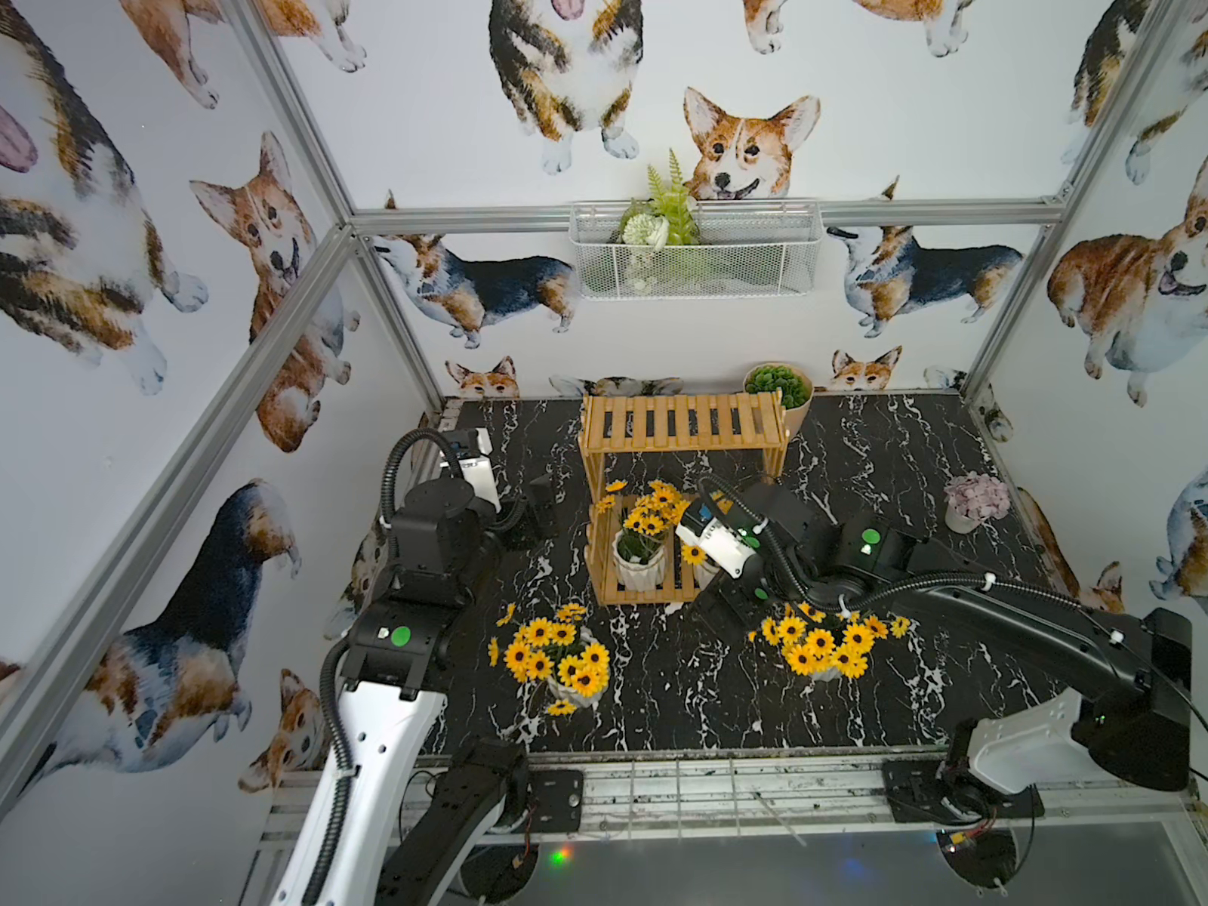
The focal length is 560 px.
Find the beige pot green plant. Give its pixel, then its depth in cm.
(796, 386), 111.3 cm
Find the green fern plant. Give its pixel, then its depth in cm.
(667, 216), 83.5 cm
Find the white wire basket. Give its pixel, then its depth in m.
(775, 247), 0.858 m
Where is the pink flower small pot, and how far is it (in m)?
(975, 498), 0.951 m
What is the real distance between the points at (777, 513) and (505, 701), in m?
0.575
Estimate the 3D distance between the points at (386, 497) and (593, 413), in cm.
40.0
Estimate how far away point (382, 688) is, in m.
0.431
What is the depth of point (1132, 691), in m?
0.412
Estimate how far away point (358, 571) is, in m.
0.973
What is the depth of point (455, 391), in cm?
125.6
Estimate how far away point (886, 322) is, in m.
1.143
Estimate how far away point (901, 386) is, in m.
1.284
